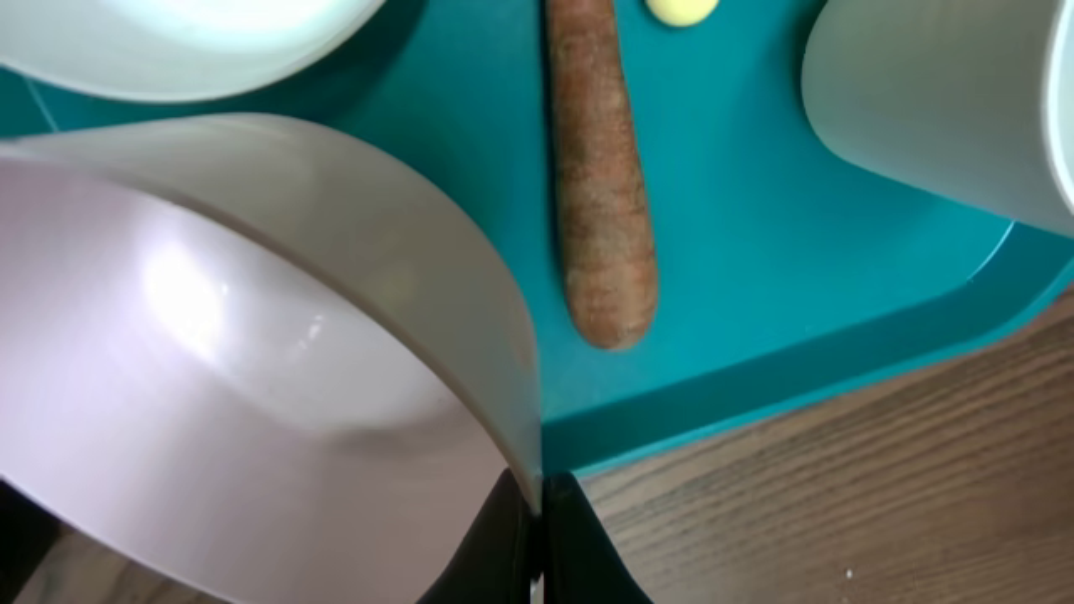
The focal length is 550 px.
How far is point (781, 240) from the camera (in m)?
0.175
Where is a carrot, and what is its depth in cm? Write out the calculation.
Pixel: (606, 227)
Opposite edges: (558, 177), (640, 168)
Size in the image = √((640 - 558)² + (177 - 168)²) = 82 px
Actual size ≈ 2.2 cm
Depth = focal length · actual size / size in the image = 550 · 2.2 / 82 = 14.8 cm
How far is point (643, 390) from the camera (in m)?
0.188
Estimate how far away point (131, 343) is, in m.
0.128
